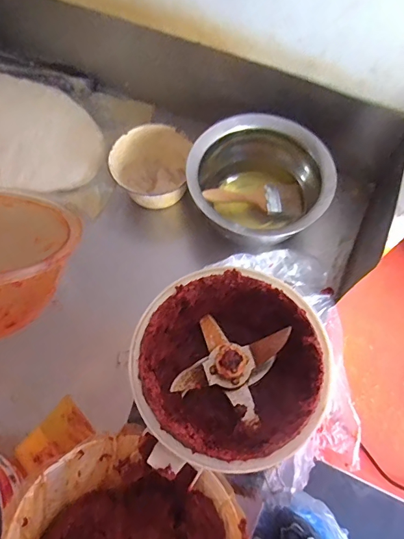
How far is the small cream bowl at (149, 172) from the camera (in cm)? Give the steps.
Edges: (149, 124), (150, 209)
True span ≈ 16.8 cm
Span in the image = √((150 − 149)² + (209 − 124)²) = 85 px
Focal length ≈ 410 px
Depth = focal length × true span ÷ span in the image = 410 × 16.8 ÷ 85 = 81.0 cm
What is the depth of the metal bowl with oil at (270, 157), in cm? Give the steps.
Edges: (186, 179), (337, 179)
True span ≈ 27.3 cm
Span in the image = 337 − 186 = 151 px
Depth = focal length × true span ÷ span in the image = 410 × 27.3 ÷ 151 = 74.1 cm
